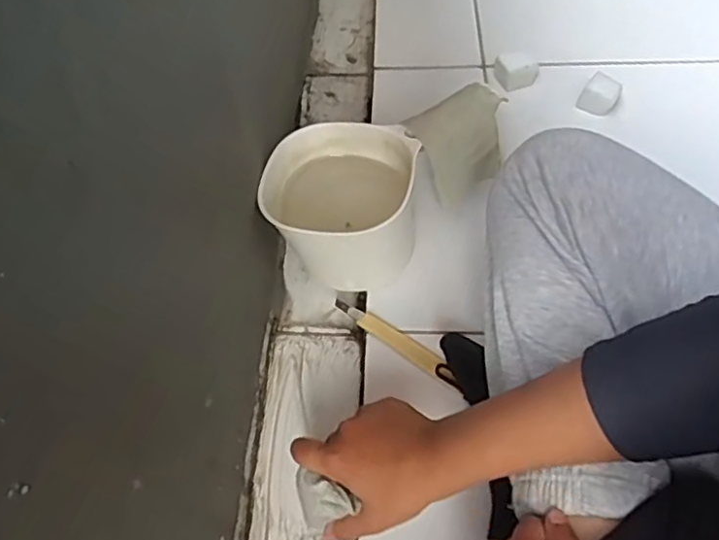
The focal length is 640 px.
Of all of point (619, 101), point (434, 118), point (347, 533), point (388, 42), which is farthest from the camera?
point (388, 42)

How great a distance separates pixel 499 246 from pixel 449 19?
2.577ft

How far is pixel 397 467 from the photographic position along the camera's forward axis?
455mm

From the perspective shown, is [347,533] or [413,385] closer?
[347,533]

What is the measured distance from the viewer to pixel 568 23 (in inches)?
48.05

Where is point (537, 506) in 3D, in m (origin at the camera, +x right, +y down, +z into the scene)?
(0.118, 0.156, 0.445)

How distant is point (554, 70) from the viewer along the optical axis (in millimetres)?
816

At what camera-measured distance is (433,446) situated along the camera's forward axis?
0.447 metres

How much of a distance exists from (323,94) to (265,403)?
425mm

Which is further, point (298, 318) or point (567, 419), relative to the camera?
point (298, 318)

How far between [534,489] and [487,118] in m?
0.351

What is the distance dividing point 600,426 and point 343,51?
0.659 meters

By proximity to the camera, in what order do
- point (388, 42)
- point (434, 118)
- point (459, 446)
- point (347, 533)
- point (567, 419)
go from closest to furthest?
1. point (567, 419)
2. point (459, 446)
3. point (347, 533)
4. point (434, 118)
5. point (388, 42)

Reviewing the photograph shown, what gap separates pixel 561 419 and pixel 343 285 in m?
0.296

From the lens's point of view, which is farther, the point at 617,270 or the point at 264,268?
the point at 264,268

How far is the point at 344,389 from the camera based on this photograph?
617 millimetres

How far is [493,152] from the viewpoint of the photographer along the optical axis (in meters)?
0.653

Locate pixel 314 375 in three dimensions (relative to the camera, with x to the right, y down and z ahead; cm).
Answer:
(-4.3, 9.9, 62.0)

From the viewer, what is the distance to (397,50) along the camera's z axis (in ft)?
3.993

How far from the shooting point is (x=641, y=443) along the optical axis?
37.2cm

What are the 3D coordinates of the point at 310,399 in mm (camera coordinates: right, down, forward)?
(-47, 120, 609)

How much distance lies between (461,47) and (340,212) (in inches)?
26.97

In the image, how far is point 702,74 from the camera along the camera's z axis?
0.809 meters
